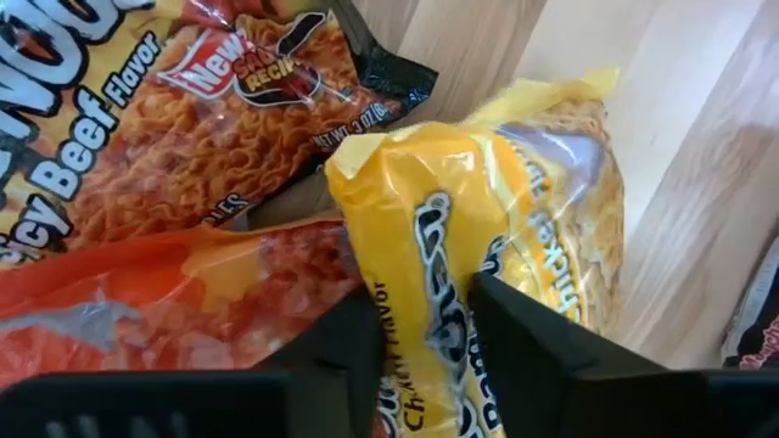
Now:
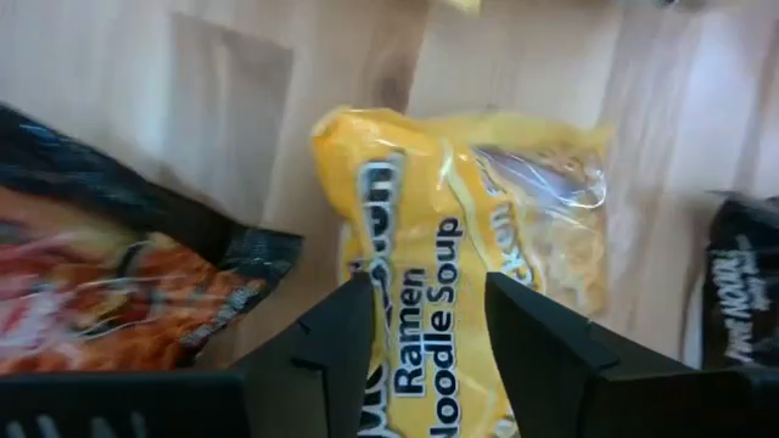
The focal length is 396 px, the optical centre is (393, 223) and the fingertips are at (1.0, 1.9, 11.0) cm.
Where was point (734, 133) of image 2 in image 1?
out of view
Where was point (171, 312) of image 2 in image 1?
[323, 98]
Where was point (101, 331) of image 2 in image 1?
[263, 102]
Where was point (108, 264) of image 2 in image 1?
[288, 30]
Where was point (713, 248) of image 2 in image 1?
out of view
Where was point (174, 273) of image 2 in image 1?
[325, 69]
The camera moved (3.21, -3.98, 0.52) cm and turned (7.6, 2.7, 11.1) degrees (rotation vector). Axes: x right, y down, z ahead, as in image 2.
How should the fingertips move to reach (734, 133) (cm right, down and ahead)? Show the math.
In image 1: out of view, so can't triangulate
Depth ≈ 20.4 cm
Right of the camera ≈ 17.9 cm
Down from the camera ≈ -4.7 cm
From the fingertips = (right, down, depth) − fingertips = (17.9, -4.7, 20.4) − (1.0, 1.9, 11.0) = (16.9, -6.6, 9.4) cm
Is that point where the fingertips would close? no
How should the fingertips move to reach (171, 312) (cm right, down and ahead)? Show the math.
In image 1: (323, 98)
Lens distortion: small
With the camera's turn undone = (323, 98) rotated by (-7.6, -2.7, -11.1) degrees = (289, 170)
Parallax in y = 170 − 312 = -142 px
Pixels from centre = 170 − 223 = -53 px
Depth = (focal length × move down − pixels from centre × move ahead) ÷ parallax = (396 × (-3.98) − (-53) × 0.52) ÷ (-142) = (-1576.08 − (-27.56)) ÷ (-142) = -1548.52 ÷ (-142) = 10.9 cm
Right of the camera = (x − centre x) × depth ÷ focal length = (171 − 393) × 10.9 ÷ 396 = -6.1 cm
Down from the camera = (y − centre y) × depth ÷ focal length = (312 − 223) × 10.9 ÷ 396 = 2.4 cm
From the fingertips = (right, down, depth) − fingertips = (-6.1, 2.4, 10.9) − (1.0, 1.9, 11.0) = (-7.1, 0.5, -0.1) cm
Is that point where the fingertips would close? no
